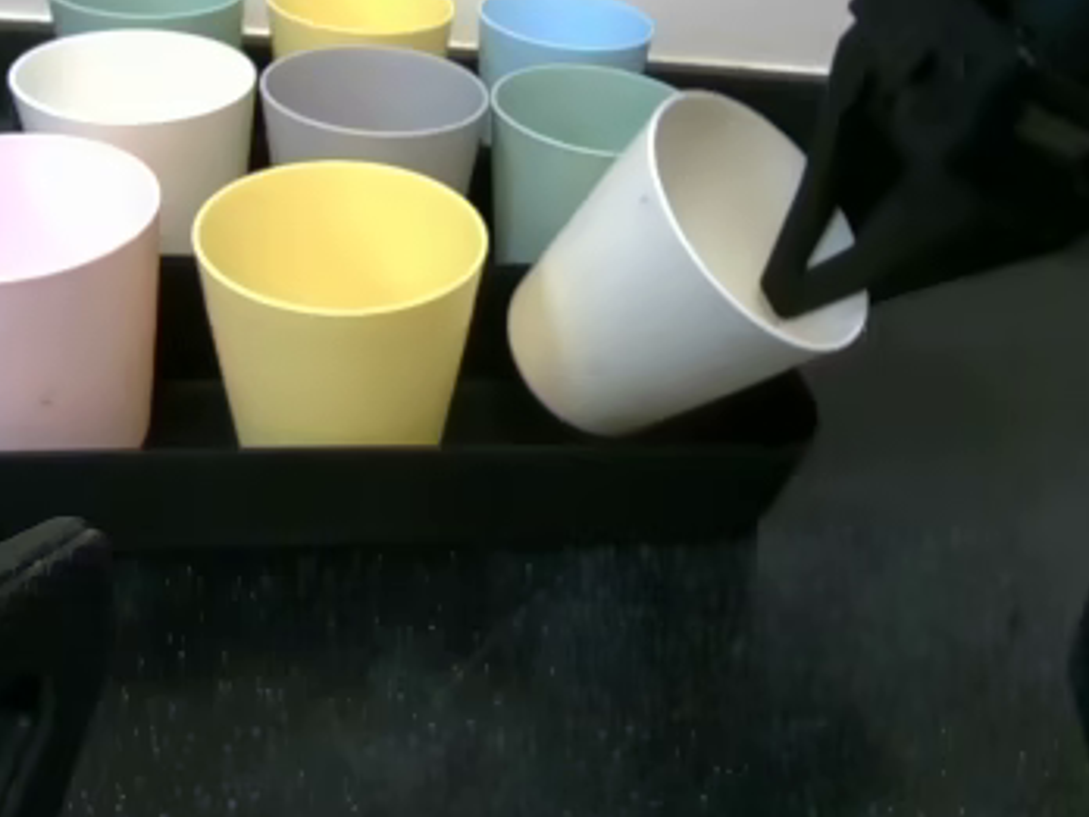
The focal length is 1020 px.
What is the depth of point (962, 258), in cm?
23.2
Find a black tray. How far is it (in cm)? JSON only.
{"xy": [524, 480], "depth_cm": 27.4}
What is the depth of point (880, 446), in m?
0.36
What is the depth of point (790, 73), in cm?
52.4
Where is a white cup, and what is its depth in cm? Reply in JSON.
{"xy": [649, 333], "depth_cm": 25.1}
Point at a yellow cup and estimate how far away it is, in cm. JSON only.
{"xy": [336, 242], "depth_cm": 29.8}
